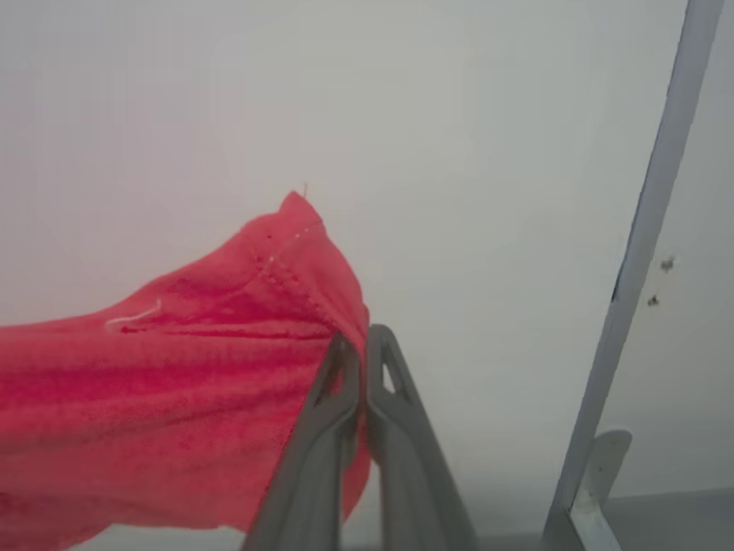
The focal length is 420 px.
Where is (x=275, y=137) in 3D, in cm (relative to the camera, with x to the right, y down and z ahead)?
(-5.3, -7.8, 23.7)

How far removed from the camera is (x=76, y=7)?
0.206m

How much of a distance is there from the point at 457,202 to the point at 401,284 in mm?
67

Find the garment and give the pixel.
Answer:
(64, 405)

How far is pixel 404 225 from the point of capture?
0.270 m

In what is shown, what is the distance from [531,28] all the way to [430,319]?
0.188m

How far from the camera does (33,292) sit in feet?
0.884

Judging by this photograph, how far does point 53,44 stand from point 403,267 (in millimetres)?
236

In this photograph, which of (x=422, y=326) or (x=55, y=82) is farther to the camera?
(x=422, y=326)

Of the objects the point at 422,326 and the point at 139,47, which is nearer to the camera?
the point at 139,47

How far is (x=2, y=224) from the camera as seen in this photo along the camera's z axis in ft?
0.807

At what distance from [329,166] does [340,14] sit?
3.09 inches

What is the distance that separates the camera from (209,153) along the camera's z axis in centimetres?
23.8

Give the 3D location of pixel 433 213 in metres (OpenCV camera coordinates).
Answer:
(0.041, -0.039, 0.268)

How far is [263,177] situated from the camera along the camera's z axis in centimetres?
24.7

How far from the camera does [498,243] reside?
282 mm

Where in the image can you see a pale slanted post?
(649,216)

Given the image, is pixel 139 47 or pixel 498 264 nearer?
pixel 139 47

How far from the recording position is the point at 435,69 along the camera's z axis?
22.8 cm
